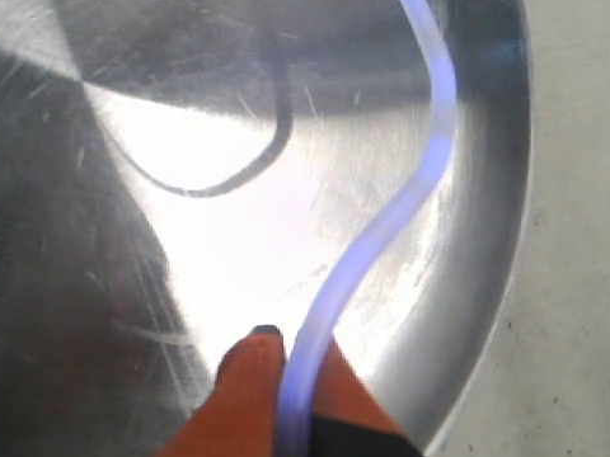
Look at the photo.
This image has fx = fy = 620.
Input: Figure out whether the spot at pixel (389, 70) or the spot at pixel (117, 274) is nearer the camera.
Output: the spot at pixel (117, 274)
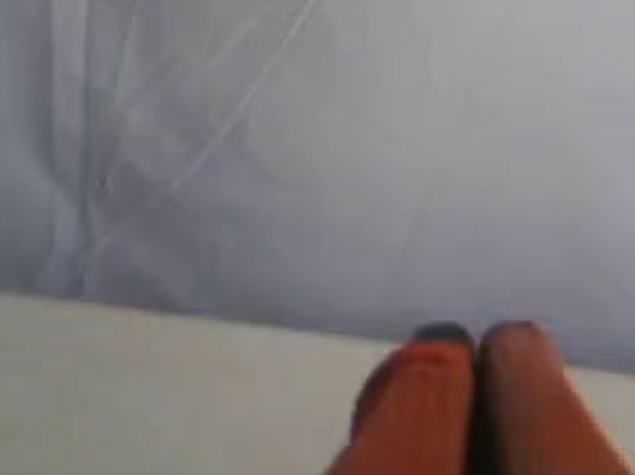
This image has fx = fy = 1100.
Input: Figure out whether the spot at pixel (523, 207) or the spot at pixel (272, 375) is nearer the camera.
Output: the spot at pixel (272, 375)
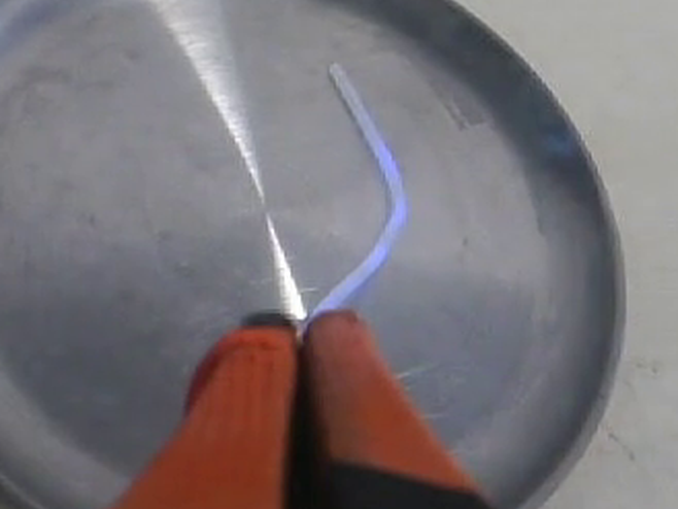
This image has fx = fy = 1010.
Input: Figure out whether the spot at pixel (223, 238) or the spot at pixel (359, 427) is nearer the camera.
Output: the spot at pixel (359, 427)
